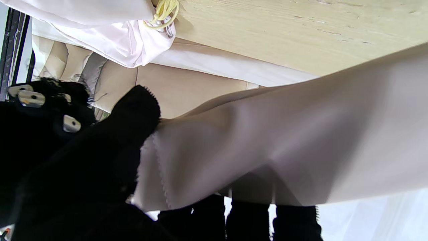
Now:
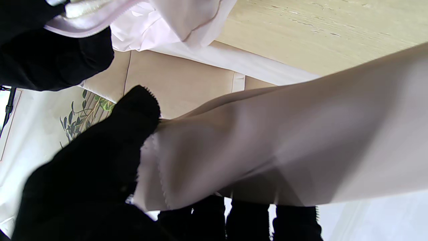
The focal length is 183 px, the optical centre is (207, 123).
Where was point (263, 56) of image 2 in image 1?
[277, 64]
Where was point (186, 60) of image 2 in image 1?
[194, 72]
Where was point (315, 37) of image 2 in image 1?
[341, 46]
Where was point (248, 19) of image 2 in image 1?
[264, 29]
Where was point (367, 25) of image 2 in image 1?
[410, 33]
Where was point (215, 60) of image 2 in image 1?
[225, 71]
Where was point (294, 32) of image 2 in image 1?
[317, 41]
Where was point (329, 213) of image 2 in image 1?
[359, 229]
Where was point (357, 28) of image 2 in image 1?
[396, 36]
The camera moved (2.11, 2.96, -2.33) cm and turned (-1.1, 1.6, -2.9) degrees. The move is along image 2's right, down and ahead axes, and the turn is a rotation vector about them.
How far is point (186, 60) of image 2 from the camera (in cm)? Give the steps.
Same point in image 1: (194, 72)
Lens distortion: small
Corrected for the turn = (194, 72) rotated by (1.1, -1.6, 2.9) degrees = (191, 67)
Shift in y = 67 - 60 = 7 px, too small to triangulate
Depth by eye ~ 56.2 cm
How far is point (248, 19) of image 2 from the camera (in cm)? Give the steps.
Same point in image 1: (264, 29)
Lens distortion: small
Corrected for the turn = (264, 29) rotated by (1.1, -1.6, 2.9) degrees = (264, 28)
Shift in x = 264 - 248 = 16 px
Pixels from centre = 264 - 207 = 57 px
Depth = (focal length * move right - pixels from centre * move ahead) / shift = (183 * 2.11 - 57 * (-2.33)) / 16 = (386.13 - (-132.81)) / 16 = 518.94 / 16 = 32.4 cm
